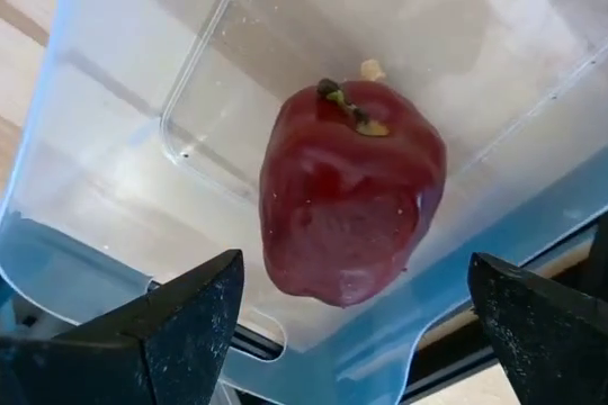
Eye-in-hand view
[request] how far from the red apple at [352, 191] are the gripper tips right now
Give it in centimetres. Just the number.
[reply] 2.3
